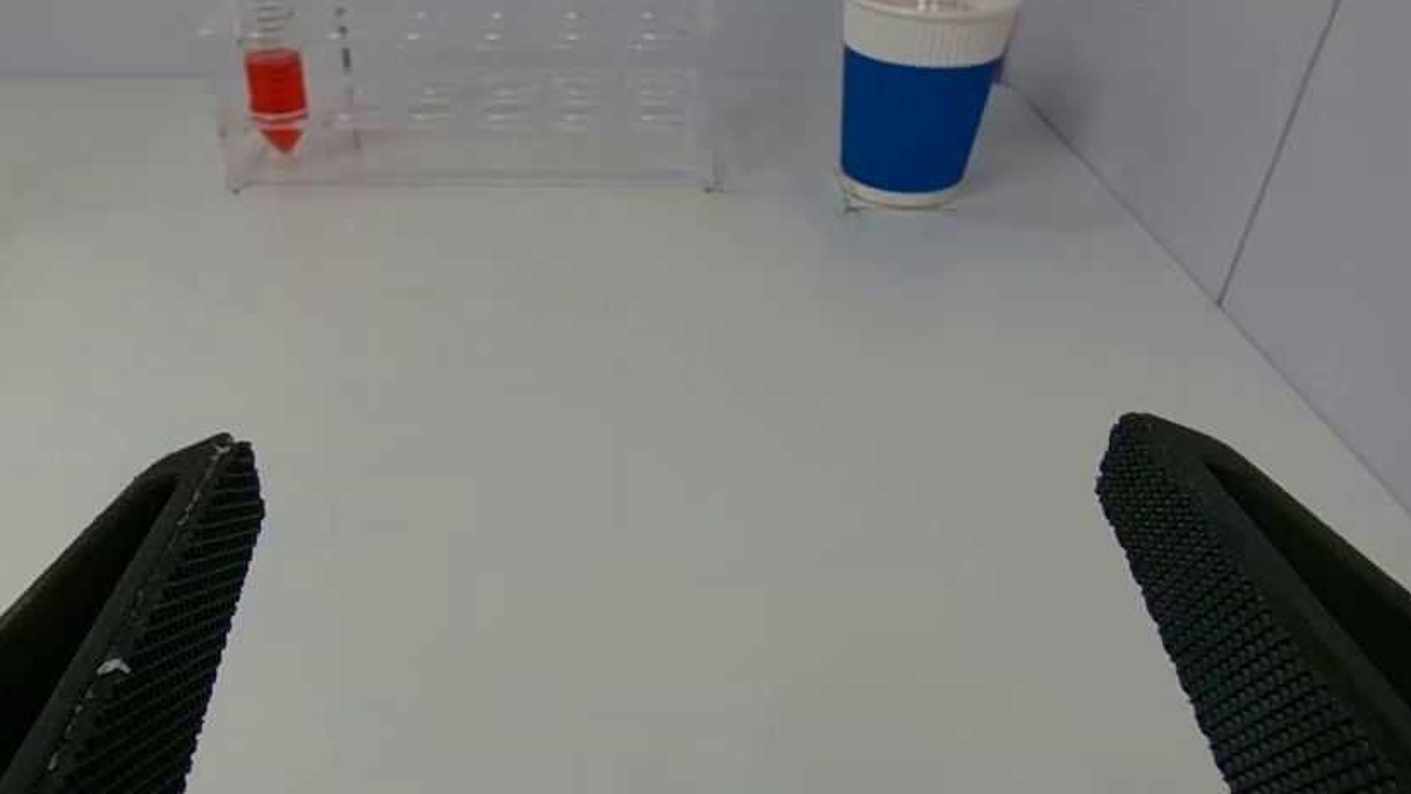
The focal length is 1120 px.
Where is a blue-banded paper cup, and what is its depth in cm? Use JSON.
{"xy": [924, 52], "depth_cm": 47.5}
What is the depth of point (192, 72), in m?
0.681
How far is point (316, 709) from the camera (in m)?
0.283
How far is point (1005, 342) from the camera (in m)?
0.430
